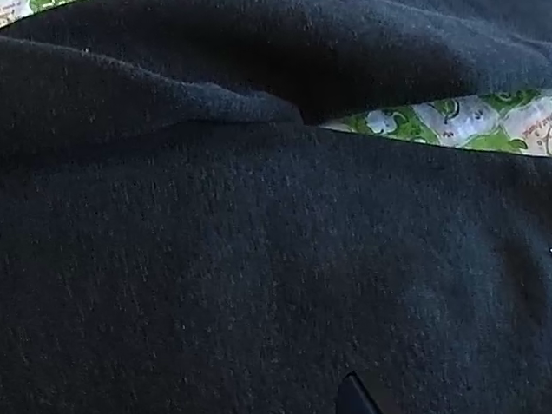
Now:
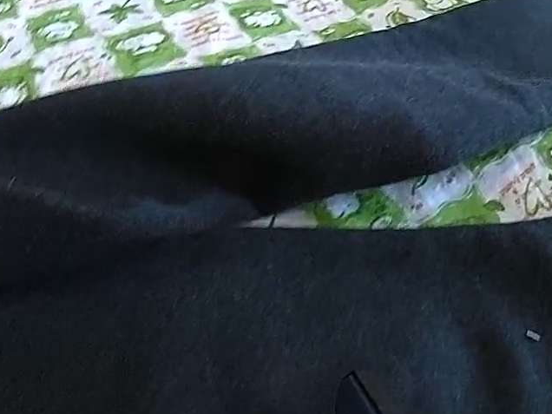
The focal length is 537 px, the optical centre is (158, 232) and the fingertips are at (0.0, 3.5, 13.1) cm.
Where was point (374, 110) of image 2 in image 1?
[416, 35]
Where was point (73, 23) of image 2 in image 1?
out of view
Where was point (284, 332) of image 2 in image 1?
[331, 218]
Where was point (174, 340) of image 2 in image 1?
[228, 212]
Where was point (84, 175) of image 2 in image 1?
[148, 61]
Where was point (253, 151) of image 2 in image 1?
[305, 57]
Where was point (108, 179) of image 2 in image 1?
[169, 67]
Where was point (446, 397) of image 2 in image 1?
[480, 291]
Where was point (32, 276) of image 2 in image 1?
[92, 143]
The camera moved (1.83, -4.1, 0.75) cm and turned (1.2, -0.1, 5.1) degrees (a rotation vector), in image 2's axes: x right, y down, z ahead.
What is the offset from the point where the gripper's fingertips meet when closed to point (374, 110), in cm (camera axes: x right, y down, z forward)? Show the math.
Match in image 1: (416, 35)
Lens distortion: too large to triangulate
Depth by eye: about 19.0 cm
Right of the camera: about 8.3 cm
Down from the camera: about -4.6 cm
From the fingertips = (right, down, depth) - fingertips = (8.3, -4.6, 19.0) - (0.0, 3.5, 13.1) = (8.3, -8.1, 5.9) cm
Between the fingers? no
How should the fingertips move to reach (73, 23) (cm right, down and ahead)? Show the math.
Match in image 1: out of view, so can't triangulate
Depth by eye: about 31.4 cm
Right of the camera: about -5.3 cm
Down from the camera: about -13.0 cm
From the fingertips = (right, down, depth) - fingertips = (-5.3, -13.0, 31.4) - (0.0, 3.5, 13.1) = (-5.3, -16.5, 18.3) cm
Between the fingers? no
